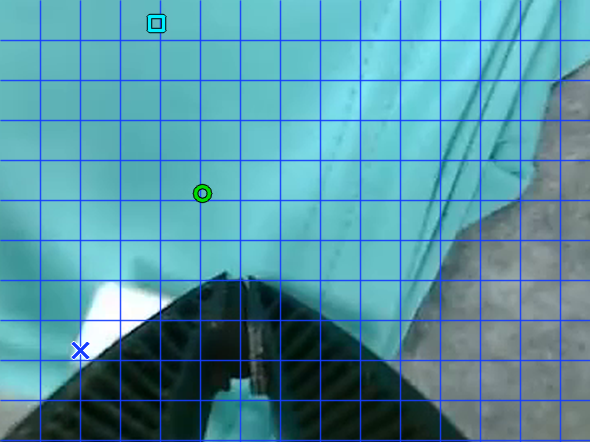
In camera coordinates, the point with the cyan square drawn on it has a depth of 133 mm.
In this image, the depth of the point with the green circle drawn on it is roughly 147 mm.
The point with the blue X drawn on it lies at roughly 166 mm from the camera.
